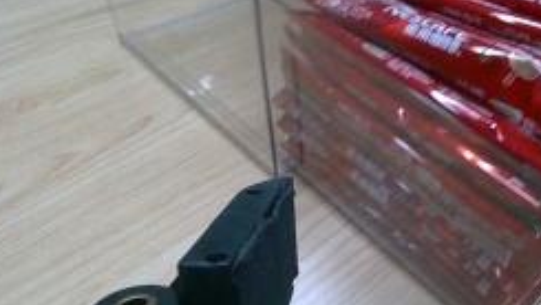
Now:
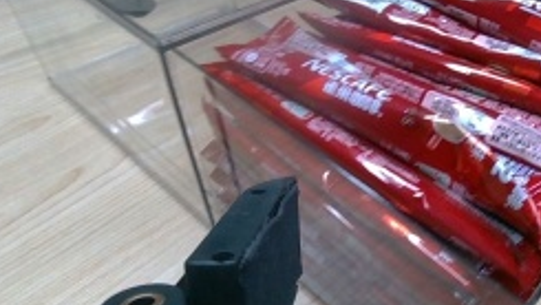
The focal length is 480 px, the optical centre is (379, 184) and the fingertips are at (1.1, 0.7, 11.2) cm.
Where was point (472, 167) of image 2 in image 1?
out of view
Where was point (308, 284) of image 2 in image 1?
[365, 229]
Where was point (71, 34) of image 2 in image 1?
out of view
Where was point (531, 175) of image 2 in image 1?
out of view
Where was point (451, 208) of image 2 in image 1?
[523, 140]
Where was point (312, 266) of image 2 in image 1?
[374, 209]
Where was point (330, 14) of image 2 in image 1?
out of view
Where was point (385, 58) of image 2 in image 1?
[453, 15]
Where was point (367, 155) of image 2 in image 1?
[444, 92]
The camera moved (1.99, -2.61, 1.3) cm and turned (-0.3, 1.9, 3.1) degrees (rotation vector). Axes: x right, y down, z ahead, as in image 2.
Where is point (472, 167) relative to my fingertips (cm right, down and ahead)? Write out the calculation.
In image 1: out of view, so can't triangulate
Depth by eye ~ 14.8 cm
Right of the camera = (x - centre x) * depth / focal length = (472 - 379) * 14.8 / 480 = 2.9 cm
Down from the camera = (y - centre y) * depth / focal length = (167 - 184) * 14.8 / 480 = -0.5 cm
From the fingertips = (right, down, depth) - fingertips = (2.9, -0.5, 14.8) - (1.1, 0.7, 11.2) = (1.8, -1.2, 3.6) cm
Would the fingertips close on that exact spot? no
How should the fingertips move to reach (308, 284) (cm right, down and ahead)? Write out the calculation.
In image 1: (365, 229)
Lens distortion: small
Corrected for the turn = (365, 229) rotated by (0.3, -1.9, -3.1) degrees = (351, 228)
Shift in y = 228 - 284 = -56 px
Pixels from centre = 228 - 184 = 44 px
Depth = (focal length * move down - pixels from centre * move ahead) / shift = (480 * (-2.61) - 44 * 1.3) / (-56) = (-1252.8 - 57.2) / (-56) = -1310 / (-56) = 23.4 cm
Right of the camera = (x - centre x) * depth / focal length = (308 - 379) * 23.4 / 480 = -3.5 cm
Down from the camera = (y - centre y) * depth / focal length = (284 - 184) * 23.4 / 480 = 4.9 cm
From the fingertips = (right, down, depth) - fingertips = (-3.5, 4.9, 23.4) - (1.1, 0.7, 11.2) = (-4.6, 4.2, 12.2) cm
Would the fingertips close on that exact spot? no
